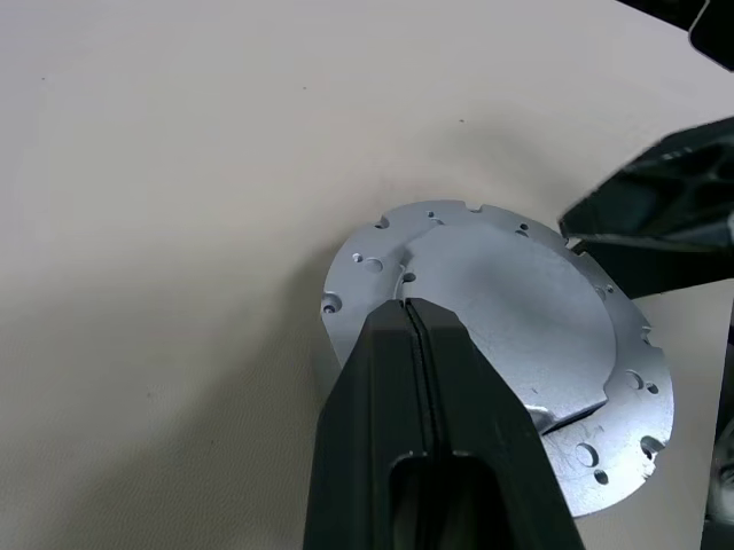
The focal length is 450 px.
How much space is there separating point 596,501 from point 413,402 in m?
0.06

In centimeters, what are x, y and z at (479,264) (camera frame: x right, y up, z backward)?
(3.1, 0.4, -12.4)

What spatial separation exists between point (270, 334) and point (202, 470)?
0.04m

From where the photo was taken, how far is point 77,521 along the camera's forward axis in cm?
9.8

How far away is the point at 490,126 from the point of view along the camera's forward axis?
0.23 meters

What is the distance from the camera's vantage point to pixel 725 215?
8.7cm

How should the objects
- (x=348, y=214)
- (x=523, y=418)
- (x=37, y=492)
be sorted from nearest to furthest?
(x=523, y=418)
(x=37, y=492)
(x=348, y=214)

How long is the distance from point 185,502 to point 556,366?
9.4 centimetres

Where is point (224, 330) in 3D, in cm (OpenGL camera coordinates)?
(-4.2, -1.5, -13.3)

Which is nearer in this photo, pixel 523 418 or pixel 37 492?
pixel 523 418

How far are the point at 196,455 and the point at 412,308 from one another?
0.216 feet

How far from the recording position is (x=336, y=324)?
112mm

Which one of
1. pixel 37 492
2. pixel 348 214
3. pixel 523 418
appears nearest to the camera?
pixel 523 418

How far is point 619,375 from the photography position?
11.4 centimetres

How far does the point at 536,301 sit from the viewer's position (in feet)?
0.39

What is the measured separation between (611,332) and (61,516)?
0.457ft

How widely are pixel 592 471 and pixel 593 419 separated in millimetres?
12

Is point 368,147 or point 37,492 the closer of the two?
point 37,492

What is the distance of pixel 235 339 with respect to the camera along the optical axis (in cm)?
13.2

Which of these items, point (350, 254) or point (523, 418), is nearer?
point (523, 418)

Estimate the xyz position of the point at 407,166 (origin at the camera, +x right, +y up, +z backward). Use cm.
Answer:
(1.8, 4.9, -19.8)

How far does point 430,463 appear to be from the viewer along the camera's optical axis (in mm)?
56

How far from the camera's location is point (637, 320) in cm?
12.5
